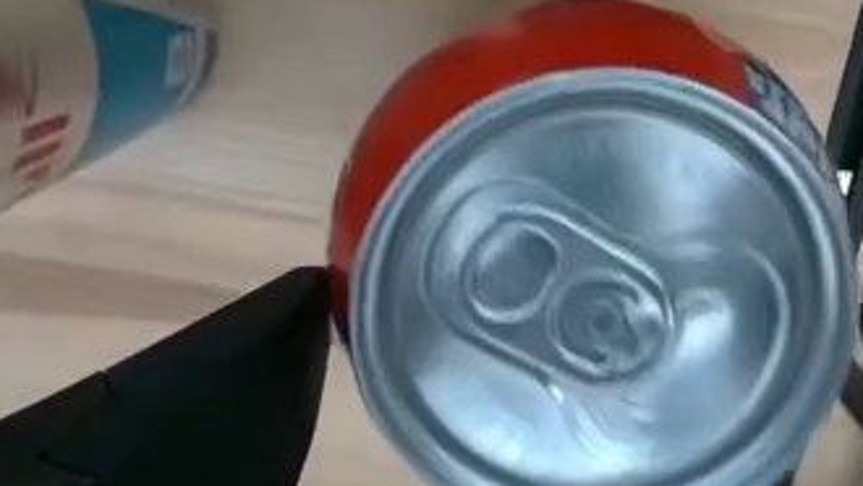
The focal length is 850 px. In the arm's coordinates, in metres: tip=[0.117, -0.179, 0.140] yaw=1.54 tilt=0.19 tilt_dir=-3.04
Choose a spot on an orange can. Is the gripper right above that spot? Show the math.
Orange can: pixel (597, 299)
Going straight down, the gripper lands at: (608, 295)
Gap right in the image ≈ -0.002 m
Gap up in the image ≈ 0.002 m
Image right, in the arm's axes = (cos(yaw), sin(yaw)) = (cos(1.54), sin(1.54)) = (0.031, 1.000)
Image up, in the arm's axes = (-sin(yaw), cos(yaw)) = (-1.000, 0.031)
Move = gap right × image right + gap up × image up = -0.002 × (0.031, 1.000) + 0.002 × (-1.000, 0.031) = (-0.002, -0.002) m
Target = tip + move = (0.117, -0.179) + (-0.002, -0.002) = (0.115, -0.181) m
Length of the move = √((-0.002)² + (-0.002)²) = 0.003 m
Lined up (within 0.02 m)? 0.003 < 0.02, so yes
